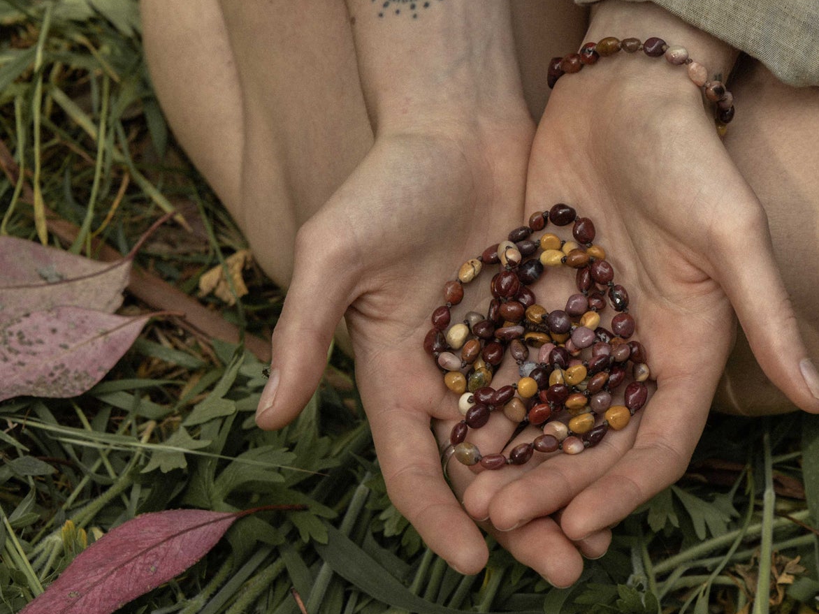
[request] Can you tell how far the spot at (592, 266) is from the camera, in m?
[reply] It's roughly 0.625 m from the lens.
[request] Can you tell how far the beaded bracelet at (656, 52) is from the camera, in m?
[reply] It's roughly 0.619 m from the lens.
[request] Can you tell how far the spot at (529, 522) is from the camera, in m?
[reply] It's roughly 0.566 m from the lens.
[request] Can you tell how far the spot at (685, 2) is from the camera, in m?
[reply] It's roughly 0.617 m from the lens.
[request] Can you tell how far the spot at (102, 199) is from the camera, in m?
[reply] It's roughly 0.773 m from the lens.
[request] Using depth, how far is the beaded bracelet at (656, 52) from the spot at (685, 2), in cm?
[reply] It comes to 2.1 cm.
